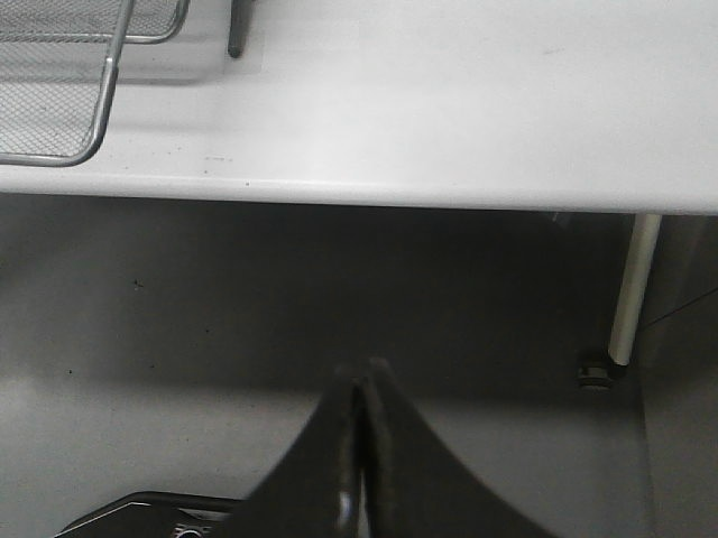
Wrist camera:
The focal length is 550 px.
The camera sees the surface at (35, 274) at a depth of 120.9 centimetres.
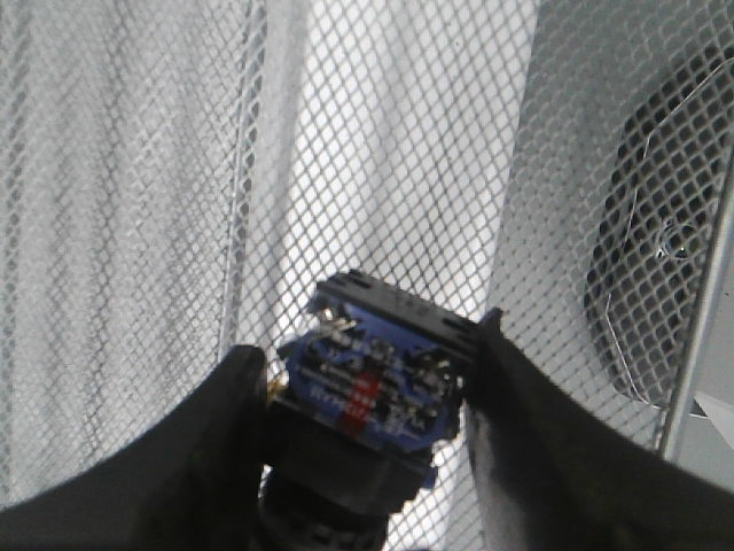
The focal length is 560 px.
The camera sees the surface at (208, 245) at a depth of 24.4 centimetres.
